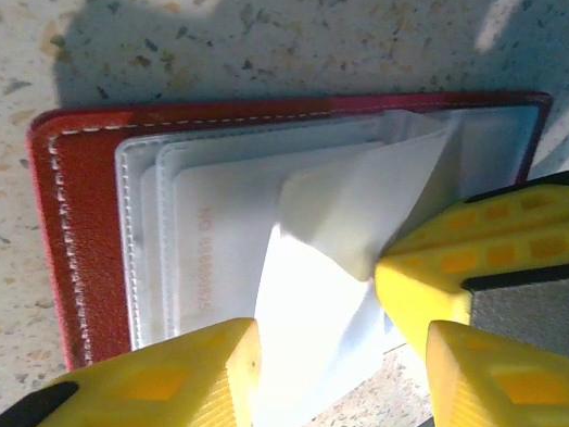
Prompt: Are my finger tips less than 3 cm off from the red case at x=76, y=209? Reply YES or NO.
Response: NO

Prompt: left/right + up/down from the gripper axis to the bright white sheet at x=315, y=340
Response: 0.8 cm left, 2.9 cm down

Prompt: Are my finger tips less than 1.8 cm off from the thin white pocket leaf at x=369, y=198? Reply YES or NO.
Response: NO

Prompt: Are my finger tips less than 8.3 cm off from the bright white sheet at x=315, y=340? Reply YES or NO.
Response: YES

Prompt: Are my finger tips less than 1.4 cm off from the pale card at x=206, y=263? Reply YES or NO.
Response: NO

